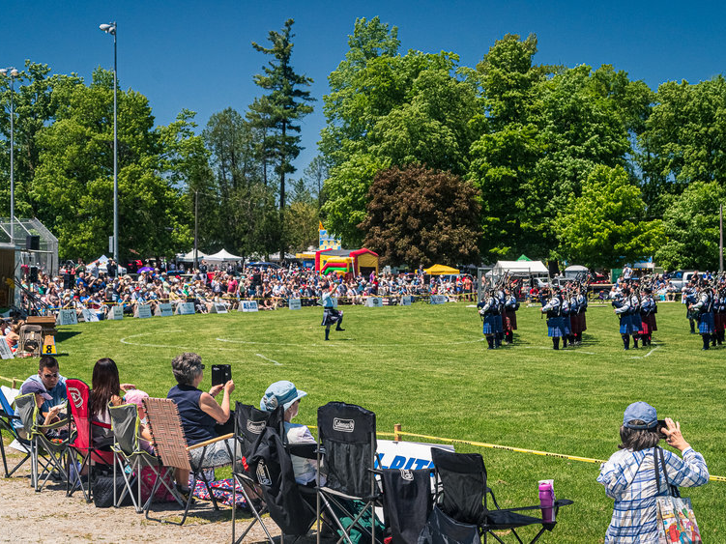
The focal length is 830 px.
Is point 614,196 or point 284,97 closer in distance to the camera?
point 614,196

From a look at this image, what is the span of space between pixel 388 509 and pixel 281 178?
244ft

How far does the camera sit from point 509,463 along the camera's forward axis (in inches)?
380

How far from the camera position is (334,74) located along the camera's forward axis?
6816 centimetres

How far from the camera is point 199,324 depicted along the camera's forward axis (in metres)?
34.4

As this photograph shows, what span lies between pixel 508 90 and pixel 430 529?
60.2 meters

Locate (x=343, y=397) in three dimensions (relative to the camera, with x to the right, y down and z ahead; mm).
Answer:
(-350, 2273, 14966)

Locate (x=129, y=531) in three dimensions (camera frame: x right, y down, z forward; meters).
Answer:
(-2.10, 2.33, 7.40)

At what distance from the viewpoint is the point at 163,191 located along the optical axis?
5768 cm

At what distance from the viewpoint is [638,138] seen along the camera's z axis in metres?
71.0

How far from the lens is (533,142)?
2415 inches

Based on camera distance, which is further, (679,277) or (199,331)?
(679,277)

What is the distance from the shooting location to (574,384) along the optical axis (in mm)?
17227

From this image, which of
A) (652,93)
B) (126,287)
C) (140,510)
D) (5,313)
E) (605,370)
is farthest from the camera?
(652,93)

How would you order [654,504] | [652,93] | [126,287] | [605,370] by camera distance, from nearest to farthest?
[654,504]
[605,370]
[126,287]
[652,93]

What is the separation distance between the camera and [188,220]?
60473 millimetres

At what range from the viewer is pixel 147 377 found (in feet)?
59.3

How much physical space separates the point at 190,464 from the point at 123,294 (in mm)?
34350

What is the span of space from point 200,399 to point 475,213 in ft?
172

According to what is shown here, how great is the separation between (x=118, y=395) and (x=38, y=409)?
137 cm

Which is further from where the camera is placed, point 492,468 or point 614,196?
point 614,196

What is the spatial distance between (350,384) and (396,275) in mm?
38124

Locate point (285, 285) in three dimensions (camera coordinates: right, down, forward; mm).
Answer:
(-4412, 771, 47137)
